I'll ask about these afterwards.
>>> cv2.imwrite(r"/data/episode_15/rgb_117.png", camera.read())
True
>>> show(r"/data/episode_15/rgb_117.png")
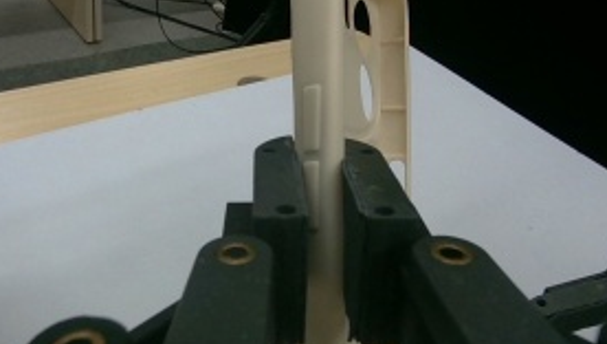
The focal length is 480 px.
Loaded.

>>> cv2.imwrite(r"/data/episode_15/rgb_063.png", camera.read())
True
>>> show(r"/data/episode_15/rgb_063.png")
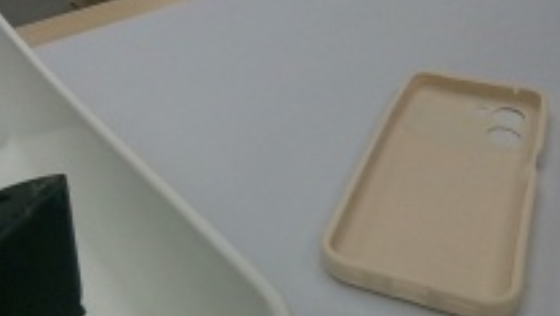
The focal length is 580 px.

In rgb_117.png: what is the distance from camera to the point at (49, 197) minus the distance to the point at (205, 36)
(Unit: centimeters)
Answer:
-148.9 centimeters.
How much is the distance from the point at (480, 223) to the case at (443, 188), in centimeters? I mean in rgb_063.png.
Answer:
2.8 centimeters.
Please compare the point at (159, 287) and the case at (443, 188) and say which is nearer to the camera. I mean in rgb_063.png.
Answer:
The point at (159, 287).
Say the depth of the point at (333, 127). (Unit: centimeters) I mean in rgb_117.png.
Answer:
10.2 centimeters.
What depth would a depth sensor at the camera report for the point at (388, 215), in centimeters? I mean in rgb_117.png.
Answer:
8.3 centimeters.
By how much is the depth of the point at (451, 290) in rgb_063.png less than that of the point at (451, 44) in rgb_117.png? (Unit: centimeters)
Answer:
87.7 centimeters.
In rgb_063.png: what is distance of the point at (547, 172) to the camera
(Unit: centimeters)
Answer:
29.5 centimeters.
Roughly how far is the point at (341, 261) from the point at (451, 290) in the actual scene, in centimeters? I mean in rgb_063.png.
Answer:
4.5 centimeters.
